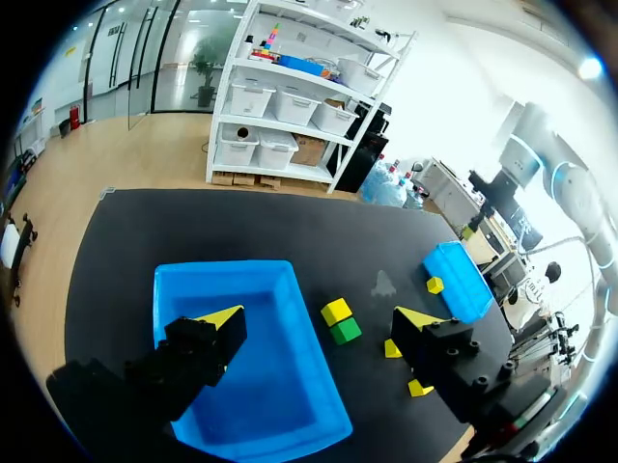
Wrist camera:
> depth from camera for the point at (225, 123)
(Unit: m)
1.203 m
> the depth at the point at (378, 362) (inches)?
10.8 in
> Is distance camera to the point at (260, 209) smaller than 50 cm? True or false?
True
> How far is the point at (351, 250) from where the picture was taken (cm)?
42.5 cm
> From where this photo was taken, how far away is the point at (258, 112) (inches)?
45.5 in
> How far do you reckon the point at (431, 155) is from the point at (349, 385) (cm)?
315.6 cm
